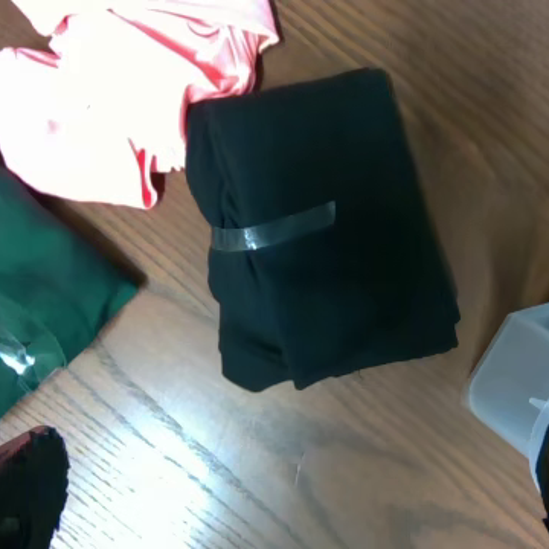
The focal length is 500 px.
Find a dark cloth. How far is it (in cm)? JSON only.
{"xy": [337, 298], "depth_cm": 27.1}
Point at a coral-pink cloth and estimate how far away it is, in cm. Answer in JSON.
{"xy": [151, 55], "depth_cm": 27.8}
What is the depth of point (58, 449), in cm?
9.5
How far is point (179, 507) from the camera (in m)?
0.304
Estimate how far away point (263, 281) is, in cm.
26.9
